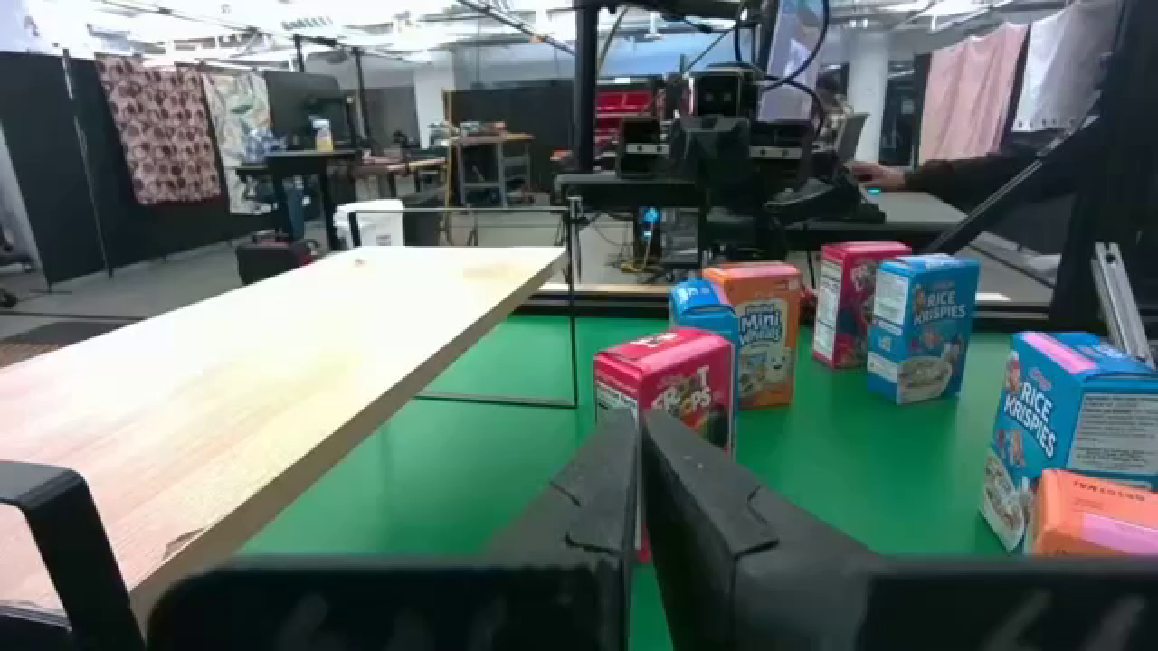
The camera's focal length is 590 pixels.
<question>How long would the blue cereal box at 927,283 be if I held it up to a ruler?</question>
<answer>12.9cm.</answer>
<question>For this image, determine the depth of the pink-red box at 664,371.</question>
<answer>31.1cm.</answer>
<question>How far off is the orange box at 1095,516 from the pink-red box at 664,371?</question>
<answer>17.8cm.</answer>
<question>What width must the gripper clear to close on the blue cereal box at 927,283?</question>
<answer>8.3cm.</answer>
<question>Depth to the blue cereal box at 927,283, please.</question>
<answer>48.2cm.</answer>
